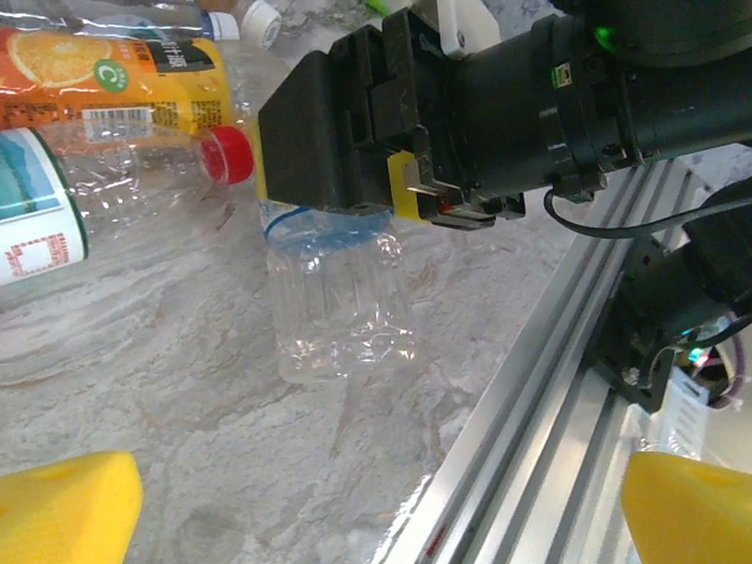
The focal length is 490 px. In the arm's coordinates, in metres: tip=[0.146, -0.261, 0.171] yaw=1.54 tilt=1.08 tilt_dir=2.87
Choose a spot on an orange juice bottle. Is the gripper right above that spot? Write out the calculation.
Orange juice bottle: pixel (95, 74)
Going straight down, the gripper lands at: (240, 555)
Error right in the image ≈ -0.112 m
Error up in the image ≈ 0.201 m
Image right, in the arm's axes = (cos(yaw), sin(yaw)) = (cos(1.54), sin(1.54)) = (0.031, 1.000)
Image up, in the arm's axes = (-sin(yaw), cos(yaw)) = (-1.000, 0.031)
Move = error right × image right + error up × image up = -0.112 × (0.031, 1.000) + 0.201 × (-1.000, 0.031) = (-0.204, -0.106) m
Goal = tip + move = (0.146, -0.261) + (-0.204, -0.106) = (-0.058, -0.367) m
Length of the move = √((-0.204)² + (-0.106)²) = 0.230 m
Lined up (within 0.02 m)? 0.230 ≥ 0.02, so no
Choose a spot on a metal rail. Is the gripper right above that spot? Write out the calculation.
Metal rail: pixel (528, 408)
Going straight down, the gripper lands at: (240, 555)
Error right in the image ≈ 0.177 m
Error up in the image ≈ 0.095 m
Image right, in the arm's axes = (cos(yaw), sin(yaw)) = (cos(1.54), sin(1.54)) = (0.031, 1.000)
Image up, in the arm's axes = (-sin(yaw), cos(yaw)) = (-1.000, 0.031)
Move = error right × image right + error up × image up = 0.177 × (0.031, 1.000) + 0.095 × (-1.000, 0.031) = (-0.090, 0.180) m
Goal = tip + move = (0.146, -0.261) + (-0.090, 0.180) = (0.056, -0.081) m
Length of the move = √((-0.090)² + 0.180²) = 0.201 m
Lined up (within 0.02 m)? 0.201 ≥ 0.02, so no
